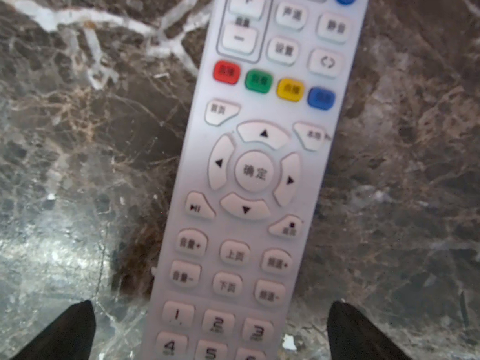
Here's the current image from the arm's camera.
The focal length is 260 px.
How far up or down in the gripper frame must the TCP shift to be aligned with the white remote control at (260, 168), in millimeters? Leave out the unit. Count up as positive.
48
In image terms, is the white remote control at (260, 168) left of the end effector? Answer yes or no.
no
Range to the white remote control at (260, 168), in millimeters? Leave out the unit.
88
